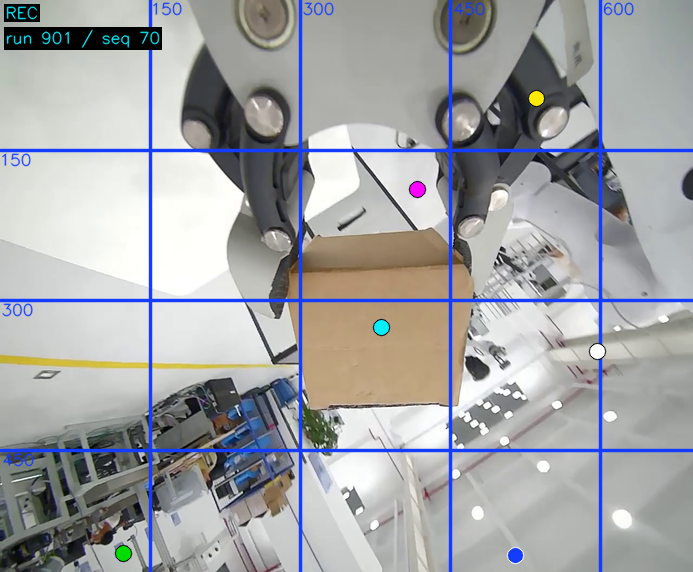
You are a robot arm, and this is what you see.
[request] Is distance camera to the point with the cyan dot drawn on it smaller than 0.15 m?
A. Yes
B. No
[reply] A
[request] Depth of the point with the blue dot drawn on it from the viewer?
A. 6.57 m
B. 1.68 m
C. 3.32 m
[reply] C
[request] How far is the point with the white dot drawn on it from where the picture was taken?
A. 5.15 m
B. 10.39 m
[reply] A
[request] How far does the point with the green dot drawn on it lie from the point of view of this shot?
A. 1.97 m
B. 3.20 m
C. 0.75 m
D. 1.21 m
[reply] B
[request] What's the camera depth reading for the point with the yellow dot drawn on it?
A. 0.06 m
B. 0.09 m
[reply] A
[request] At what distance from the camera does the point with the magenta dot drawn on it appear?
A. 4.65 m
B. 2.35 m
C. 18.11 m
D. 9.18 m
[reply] B
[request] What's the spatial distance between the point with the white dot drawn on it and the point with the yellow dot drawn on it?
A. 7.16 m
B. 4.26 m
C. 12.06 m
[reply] A
